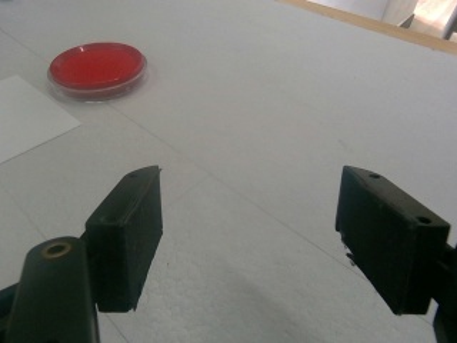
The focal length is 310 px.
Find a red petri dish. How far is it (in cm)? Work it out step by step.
Position in the image: (97, 70)
Edge pixels: (49, 71), (143, 71)
Span in pixels = 143 - 49 = 94 px
Real span ≈ 7.5 cm
Distance = focal length × real span / span in pixels = 310 × 7.5 / 94 = 24.7 cm
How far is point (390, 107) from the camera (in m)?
0.251
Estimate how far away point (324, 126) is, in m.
0.231
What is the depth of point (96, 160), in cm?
19.9
